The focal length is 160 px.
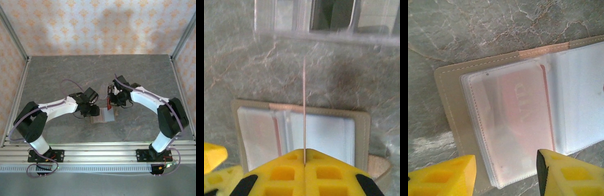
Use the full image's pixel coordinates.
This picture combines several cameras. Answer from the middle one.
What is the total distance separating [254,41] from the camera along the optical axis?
0.166 meters

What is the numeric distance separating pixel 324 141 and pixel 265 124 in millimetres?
74

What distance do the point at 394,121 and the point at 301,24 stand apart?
0.112m

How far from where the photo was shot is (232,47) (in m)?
0.181

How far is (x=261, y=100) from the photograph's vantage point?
0.597 ft

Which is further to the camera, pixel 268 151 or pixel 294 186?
pixel 268 151

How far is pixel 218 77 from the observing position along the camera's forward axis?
204 mm

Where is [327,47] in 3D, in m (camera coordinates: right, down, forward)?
(0.021, -0.043, 0.134)

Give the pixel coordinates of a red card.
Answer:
[304, 102]

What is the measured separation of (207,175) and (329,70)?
0.135m

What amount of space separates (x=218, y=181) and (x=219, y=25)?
160 mm

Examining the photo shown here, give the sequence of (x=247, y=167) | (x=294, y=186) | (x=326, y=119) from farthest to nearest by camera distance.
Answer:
1. (x=247, y=167)
2. (x=326, y=119)
3. (x=294, y=186)

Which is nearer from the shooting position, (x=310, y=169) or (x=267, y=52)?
(x=310, y=169)

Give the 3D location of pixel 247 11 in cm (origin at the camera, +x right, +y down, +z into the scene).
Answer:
(-5.5, -8.7, 16.0)

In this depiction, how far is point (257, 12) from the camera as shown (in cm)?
15.5

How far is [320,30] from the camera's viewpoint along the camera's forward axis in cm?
13.2

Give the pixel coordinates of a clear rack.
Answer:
(295, 20)

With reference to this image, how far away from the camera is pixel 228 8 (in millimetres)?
169

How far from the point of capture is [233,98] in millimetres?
202
